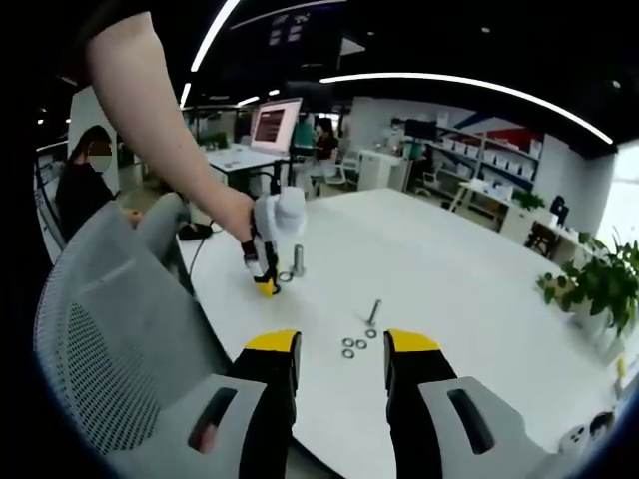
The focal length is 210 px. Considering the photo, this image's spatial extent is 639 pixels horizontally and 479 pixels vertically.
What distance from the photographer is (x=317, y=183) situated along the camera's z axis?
8.338 feet

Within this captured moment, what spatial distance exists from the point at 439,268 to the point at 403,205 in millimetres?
542

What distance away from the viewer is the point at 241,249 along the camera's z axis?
498mm

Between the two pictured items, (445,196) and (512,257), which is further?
(445,196)

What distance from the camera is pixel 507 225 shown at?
2020 mm

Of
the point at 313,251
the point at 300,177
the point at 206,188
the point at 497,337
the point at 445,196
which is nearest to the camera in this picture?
the point at 206,188

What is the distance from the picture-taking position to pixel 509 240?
2.650ft

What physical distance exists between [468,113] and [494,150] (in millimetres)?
1128

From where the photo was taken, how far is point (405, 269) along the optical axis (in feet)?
1.659

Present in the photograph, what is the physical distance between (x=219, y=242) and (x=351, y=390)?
1.572 ft

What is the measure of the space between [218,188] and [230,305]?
214 mm

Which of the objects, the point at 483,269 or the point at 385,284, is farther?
the point at 483,269

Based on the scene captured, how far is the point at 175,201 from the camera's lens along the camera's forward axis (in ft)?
2.624

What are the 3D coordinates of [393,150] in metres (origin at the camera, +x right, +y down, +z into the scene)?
(1.319, -1.947, 4.266)

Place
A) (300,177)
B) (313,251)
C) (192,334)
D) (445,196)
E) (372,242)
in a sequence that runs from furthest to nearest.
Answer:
(445,196)
(300,177)
(372,242)
(313,251)
(192,334)

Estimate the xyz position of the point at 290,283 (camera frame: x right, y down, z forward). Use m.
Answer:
(-0.090, 0.093, 0.416)

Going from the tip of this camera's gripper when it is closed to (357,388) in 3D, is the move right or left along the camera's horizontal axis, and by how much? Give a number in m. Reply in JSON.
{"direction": "right", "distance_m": 0.021}

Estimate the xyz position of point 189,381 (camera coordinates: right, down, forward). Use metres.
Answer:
(-0.192, 0.191, 0.180)

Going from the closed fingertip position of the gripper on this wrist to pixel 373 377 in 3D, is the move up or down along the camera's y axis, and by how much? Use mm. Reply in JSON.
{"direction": "down", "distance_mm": 145}

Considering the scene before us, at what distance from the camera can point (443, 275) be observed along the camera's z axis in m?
0.499

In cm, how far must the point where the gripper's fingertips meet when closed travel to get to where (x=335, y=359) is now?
19.4

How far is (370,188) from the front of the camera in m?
3.552

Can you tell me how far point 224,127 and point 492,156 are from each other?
6603mm

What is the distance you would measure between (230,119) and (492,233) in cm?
599.5

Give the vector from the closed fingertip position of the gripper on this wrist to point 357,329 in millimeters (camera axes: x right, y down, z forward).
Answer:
(29, 100, 205)

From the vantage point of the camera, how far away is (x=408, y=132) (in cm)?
353.9

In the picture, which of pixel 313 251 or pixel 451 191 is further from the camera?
pixel 451 191
